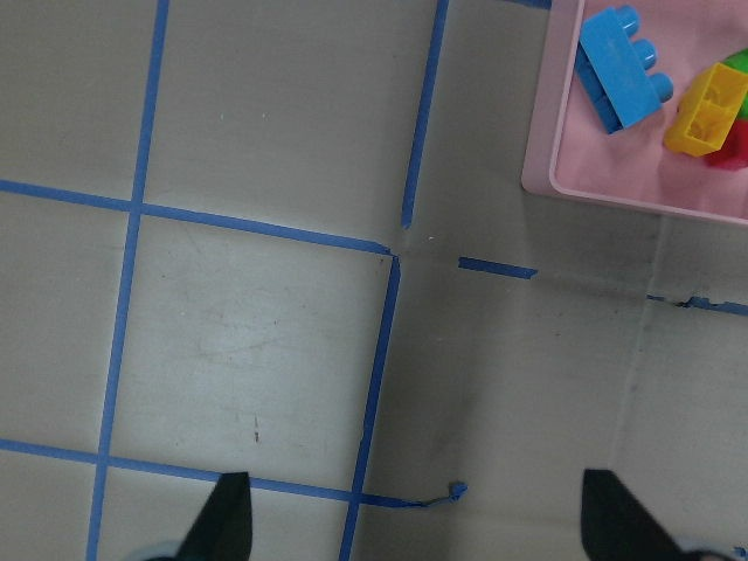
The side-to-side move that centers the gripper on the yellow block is 26 centimeters to the right.
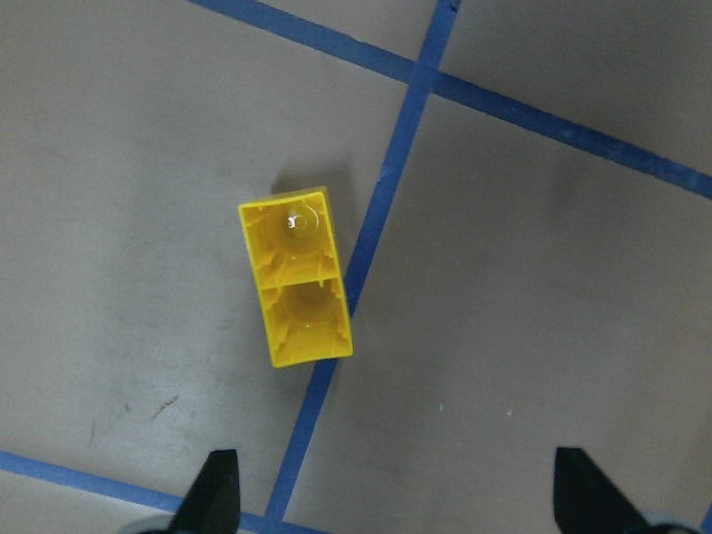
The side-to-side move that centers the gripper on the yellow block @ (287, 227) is 4 centimeters to the left.
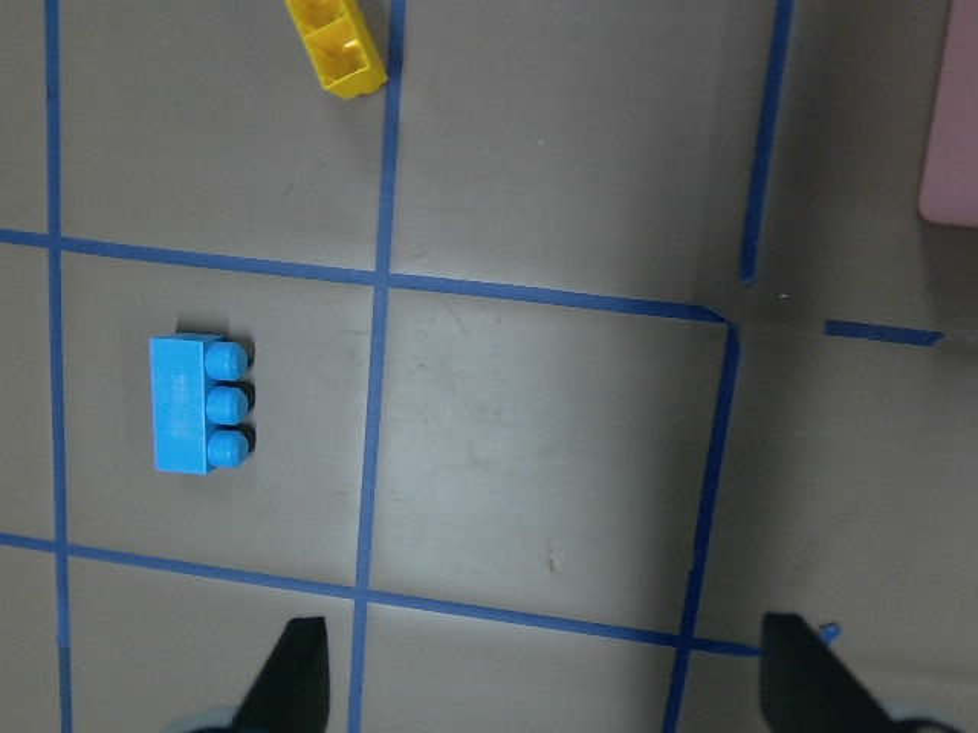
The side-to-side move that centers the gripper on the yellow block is 11 centimeters to the left.
